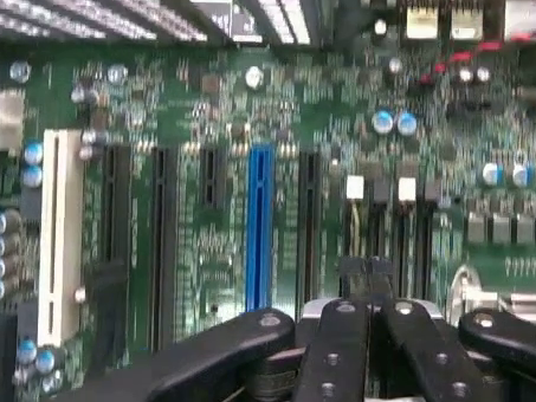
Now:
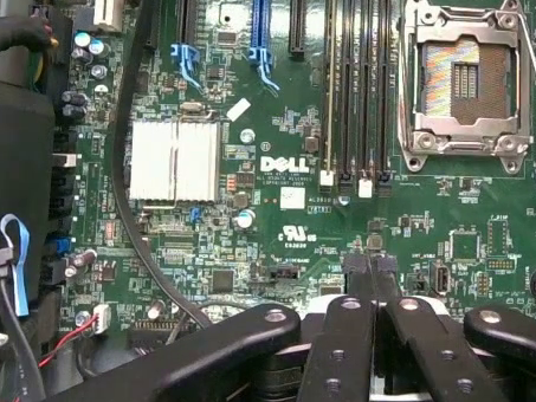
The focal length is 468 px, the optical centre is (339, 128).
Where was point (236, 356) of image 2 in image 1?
on the gripper
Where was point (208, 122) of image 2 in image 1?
out of view
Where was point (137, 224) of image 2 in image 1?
out of view
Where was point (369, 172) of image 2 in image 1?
out of view
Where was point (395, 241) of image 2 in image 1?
out of view
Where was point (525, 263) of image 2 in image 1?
out of view
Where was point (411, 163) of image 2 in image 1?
out of view
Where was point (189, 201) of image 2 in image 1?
out of view
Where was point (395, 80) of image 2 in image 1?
hidden
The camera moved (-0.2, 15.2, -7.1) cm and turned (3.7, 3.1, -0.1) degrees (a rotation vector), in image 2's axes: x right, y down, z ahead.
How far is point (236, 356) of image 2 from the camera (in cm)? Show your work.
Match in image 1: it moves with the camera, so can't triangulate
Depth by eye ≈ 8.8 cm
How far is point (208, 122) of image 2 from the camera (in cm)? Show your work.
Match in image 1: out of view, so can't triangulate
Depth by eye ≈ 25.5 cm
